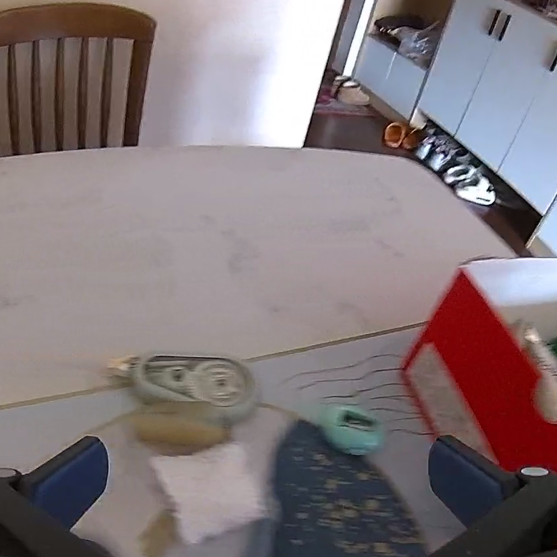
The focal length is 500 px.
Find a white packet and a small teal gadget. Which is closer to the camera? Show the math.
White packet: pixel (212, 491), depth ≈ 26.4 cm
Small teal gadget: pixel (350, 428), depth ≈ 30.6 cm
Comparison: 26.4 < 30.6
Answer: white packet
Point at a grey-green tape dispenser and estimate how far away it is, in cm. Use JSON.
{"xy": [198, 379], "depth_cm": 31.2}
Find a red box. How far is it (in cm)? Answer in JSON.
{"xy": [494, 385], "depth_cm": 27.8}
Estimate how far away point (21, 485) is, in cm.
9.5
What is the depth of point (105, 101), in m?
1.000
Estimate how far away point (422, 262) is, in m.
0.478
